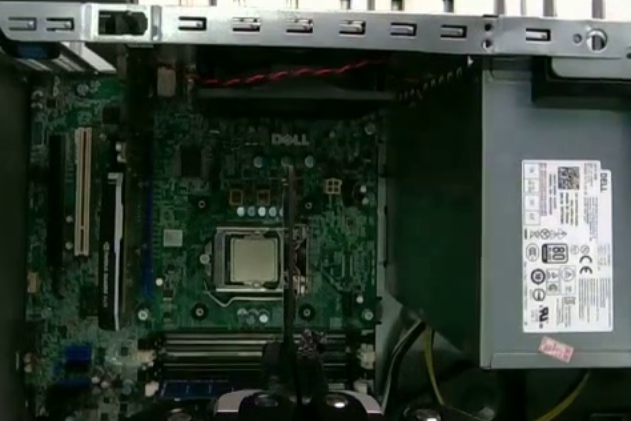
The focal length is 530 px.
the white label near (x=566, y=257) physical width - 42 millimeters
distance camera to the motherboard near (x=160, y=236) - 369 millimeters
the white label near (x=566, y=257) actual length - 77 millimeters
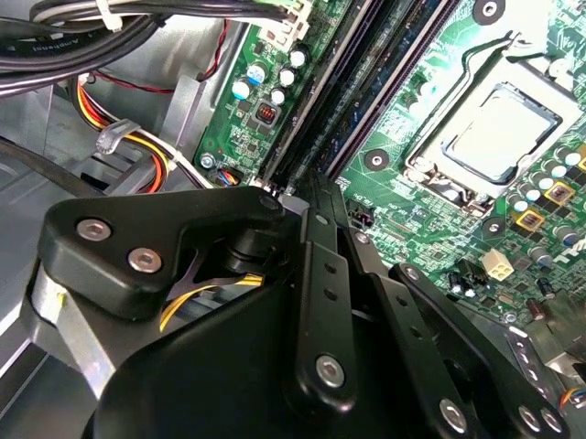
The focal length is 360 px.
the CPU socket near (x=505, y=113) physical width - 52 millimeters
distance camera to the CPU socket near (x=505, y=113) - 156 millimeters
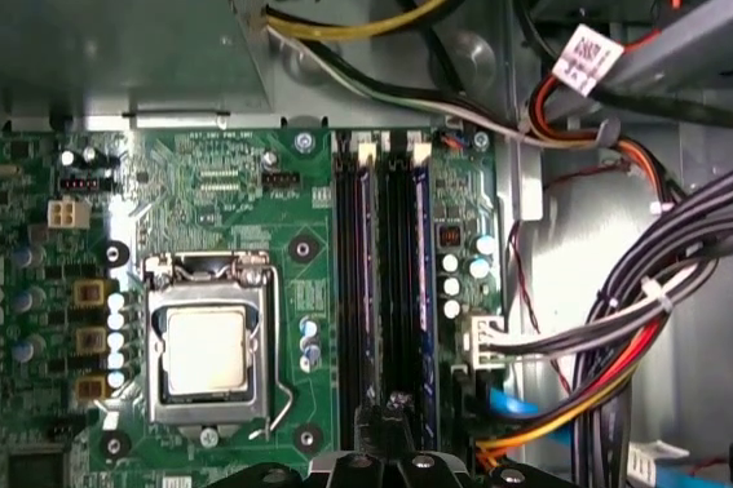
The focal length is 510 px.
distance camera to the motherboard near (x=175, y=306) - 198 millimeters
